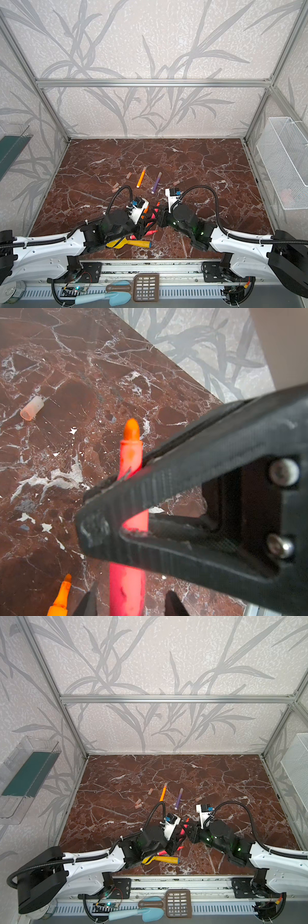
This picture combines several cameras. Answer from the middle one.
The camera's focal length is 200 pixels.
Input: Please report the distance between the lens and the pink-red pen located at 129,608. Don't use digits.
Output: eight centimetres
